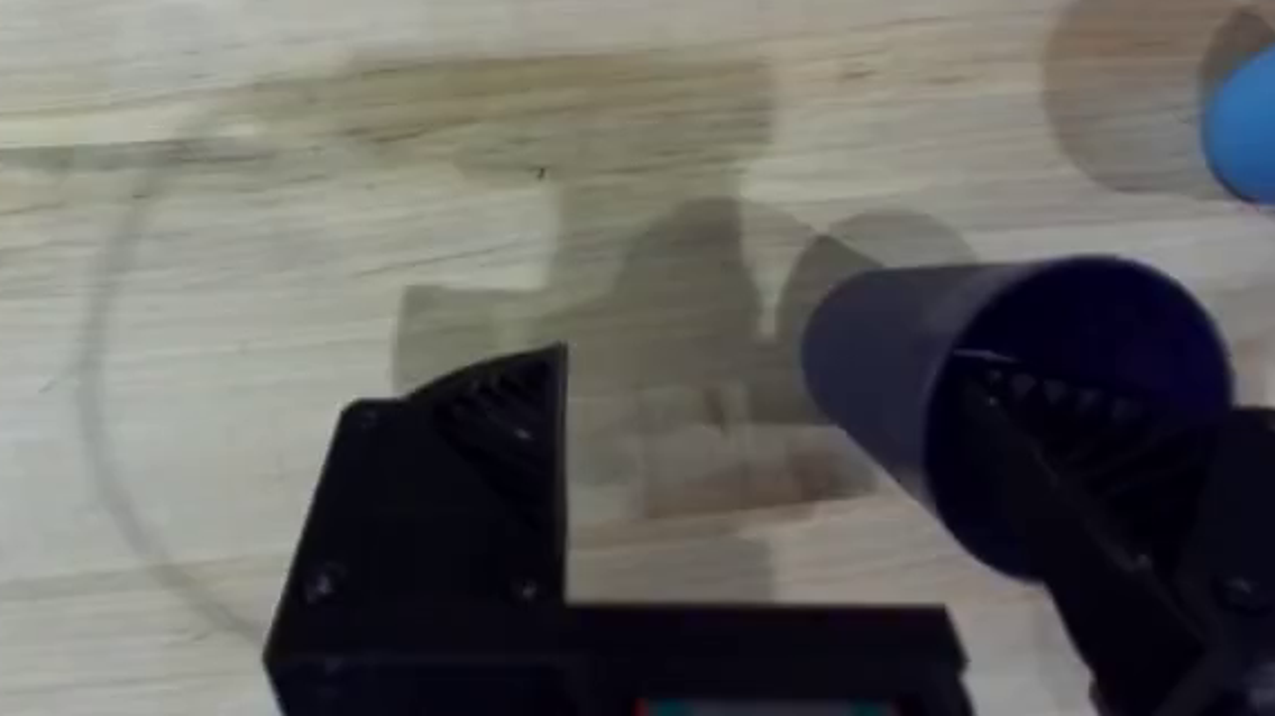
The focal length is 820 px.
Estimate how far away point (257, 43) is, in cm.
26.1
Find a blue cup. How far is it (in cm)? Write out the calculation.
Location: (1246, 133)
Opposite edges: (1249, 63), (1249, 200)
Size in the image = 200 - 63 = 137 px
True size ≈ 4.6 cm
Distance from the camera = focal length × true size / size in the image = 820 × 4.6 / 137 = 27.5 cm
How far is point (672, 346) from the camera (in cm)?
28.1
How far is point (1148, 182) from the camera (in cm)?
29.0
